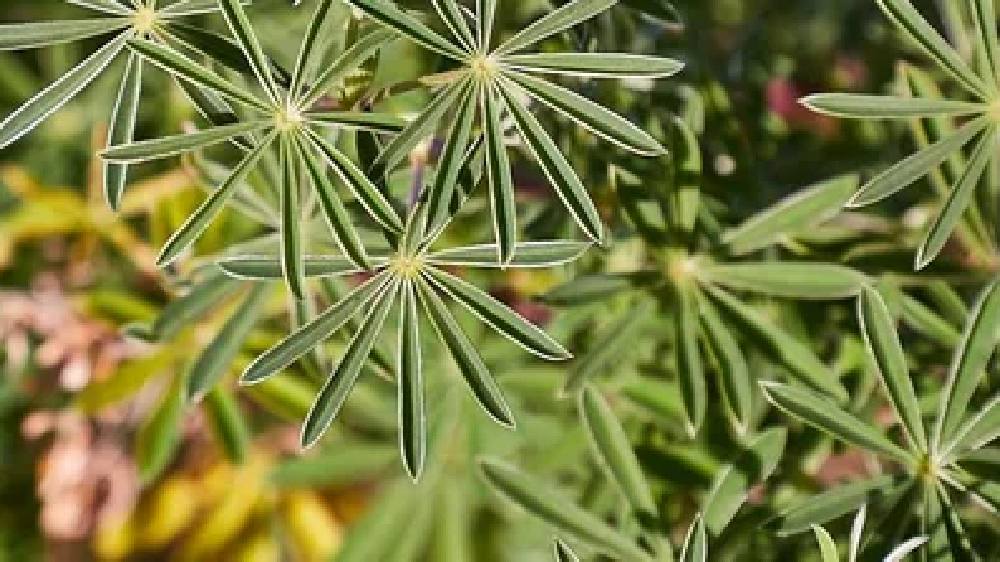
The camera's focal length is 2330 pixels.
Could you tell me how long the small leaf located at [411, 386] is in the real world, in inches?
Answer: 1.3 in.
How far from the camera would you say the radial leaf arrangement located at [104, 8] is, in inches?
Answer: 14.9 in.
